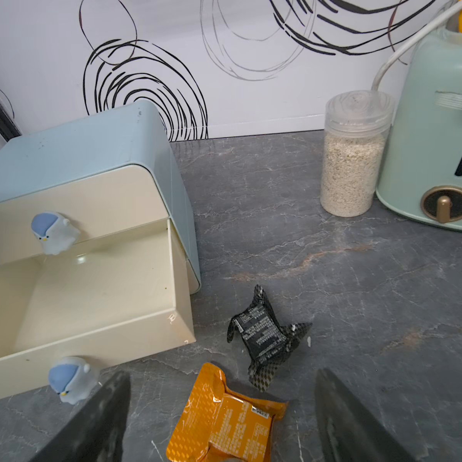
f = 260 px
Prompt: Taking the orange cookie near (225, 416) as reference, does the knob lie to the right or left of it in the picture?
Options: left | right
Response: left

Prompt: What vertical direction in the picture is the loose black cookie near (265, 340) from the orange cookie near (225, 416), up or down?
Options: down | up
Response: up

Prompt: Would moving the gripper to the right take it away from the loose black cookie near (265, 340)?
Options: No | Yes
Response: No

